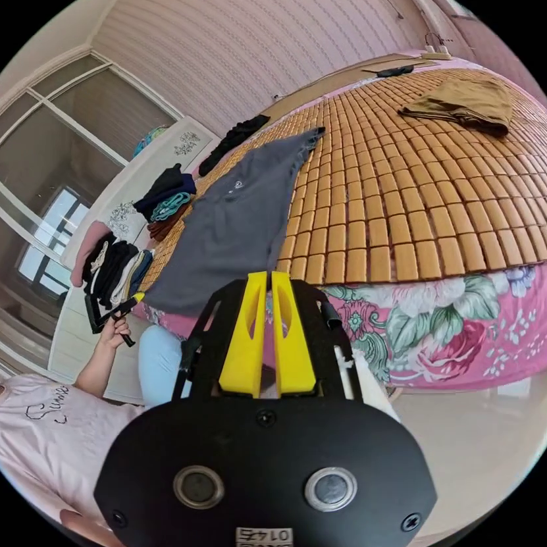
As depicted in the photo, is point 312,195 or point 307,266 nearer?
point 307,266

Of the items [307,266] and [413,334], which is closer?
[413,334]

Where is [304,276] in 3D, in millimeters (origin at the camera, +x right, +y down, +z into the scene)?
(36, 4, 211)

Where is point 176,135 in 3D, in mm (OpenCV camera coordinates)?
(-905, -1308, 1305)

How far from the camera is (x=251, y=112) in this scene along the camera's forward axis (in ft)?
4.504

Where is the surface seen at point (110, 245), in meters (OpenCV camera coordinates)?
(-0.737, -0.124, 0.630)

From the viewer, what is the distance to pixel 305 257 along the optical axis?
220mm

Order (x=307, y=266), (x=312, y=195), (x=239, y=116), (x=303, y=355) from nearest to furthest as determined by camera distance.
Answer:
(x=303, y=355) < (x=307, y=266) < (x=312, y=195) < (x=239, y=116)

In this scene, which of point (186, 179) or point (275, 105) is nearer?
point (186, 179)

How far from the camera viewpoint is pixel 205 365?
0.061 metres

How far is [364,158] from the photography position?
0.240 meters

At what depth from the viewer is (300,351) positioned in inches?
2.70

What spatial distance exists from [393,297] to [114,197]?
155.8 cm

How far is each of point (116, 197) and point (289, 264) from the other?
4.707 feet

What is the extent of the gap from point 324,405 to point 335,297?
14.2 cm

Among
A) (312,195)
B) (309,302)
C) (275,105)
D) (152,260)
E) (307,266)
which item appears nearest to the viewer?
(309,302)

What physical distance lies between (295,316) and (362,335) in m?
0.103

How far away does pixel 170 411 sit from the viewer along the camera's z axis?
4.2cm

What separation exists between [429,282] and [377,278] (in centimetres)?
4.9

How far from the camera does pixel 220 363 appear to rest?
0.207ft

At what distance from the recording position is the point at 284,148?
37.1 cm

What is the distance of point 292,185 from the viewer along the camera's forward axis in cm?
31.0
